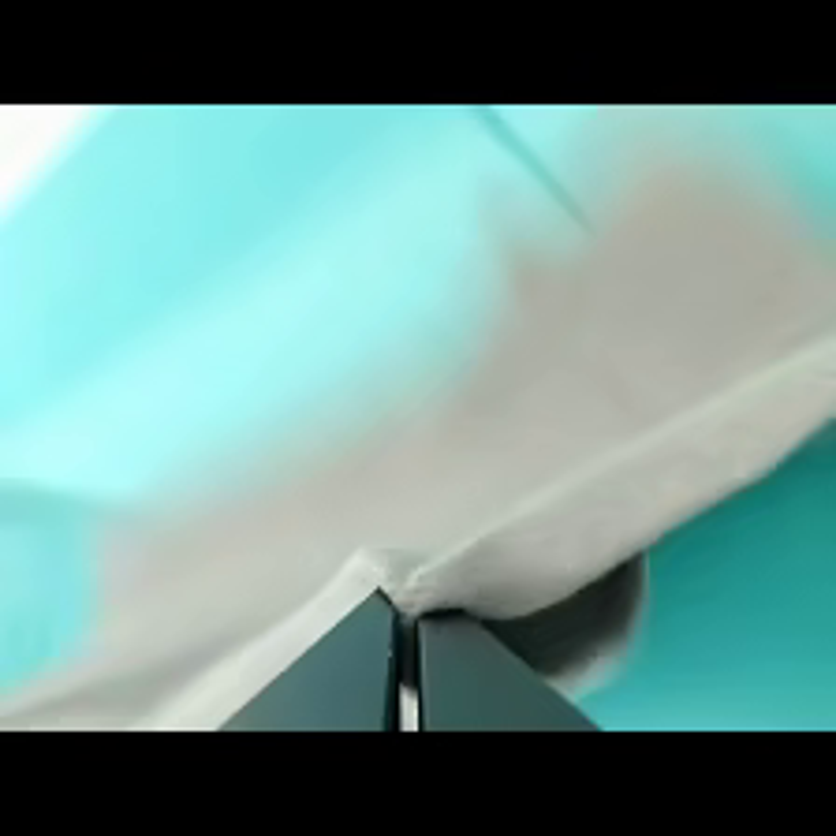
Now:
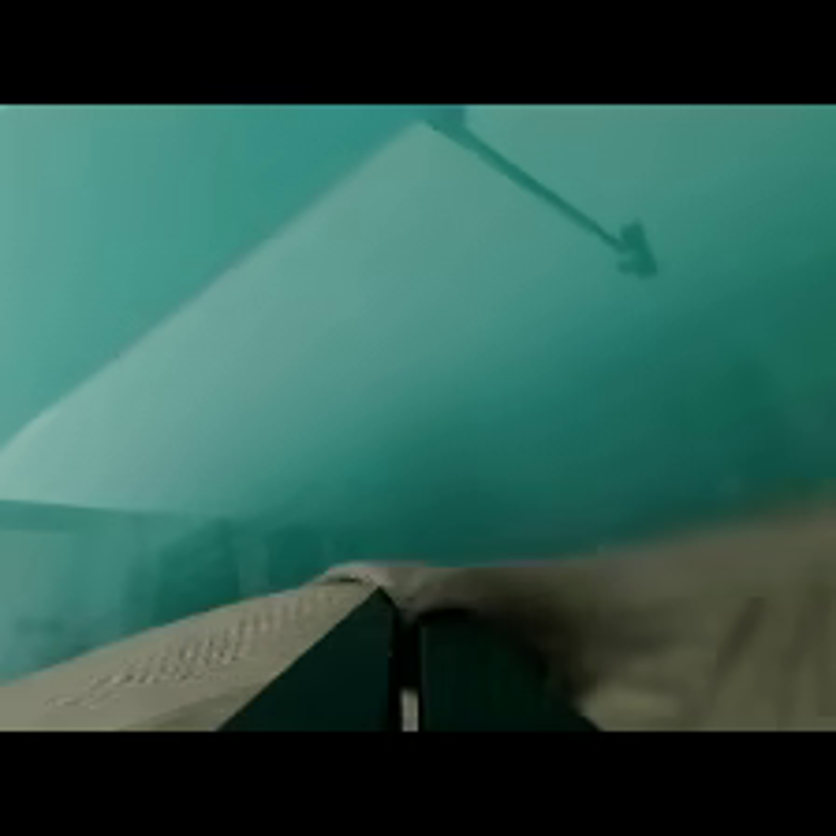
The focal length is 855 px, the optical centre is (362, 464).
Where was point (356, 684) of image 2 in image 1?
on the gripper
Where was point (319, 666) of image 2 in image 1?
on the gripper
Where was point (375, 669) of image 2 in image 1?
on the gripper
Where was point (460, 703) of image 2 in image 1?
on the gripper
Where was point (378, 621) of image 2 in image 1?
on the gripper
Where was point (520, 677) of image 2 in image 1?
on the gripper
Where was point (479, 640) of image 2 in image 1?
on the gripper
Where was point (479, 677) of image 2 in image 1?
on the gripper
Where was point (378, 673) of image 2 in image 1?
on the gripper
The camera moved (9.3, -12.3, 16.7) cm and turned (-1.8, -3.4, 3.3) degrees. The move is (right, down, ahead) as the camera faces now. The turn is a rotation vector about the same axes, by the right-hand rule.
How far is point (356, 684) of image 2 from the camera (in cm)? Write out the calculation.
Match in image 1: it moves with the camera, so can't triangulate
Depth ≈ 12.0 cm
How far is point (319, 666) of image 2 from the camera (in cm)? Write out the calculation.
Match in image 1: it moves with the camera, so can't triangulate
Depth ≈ 12.5 cm
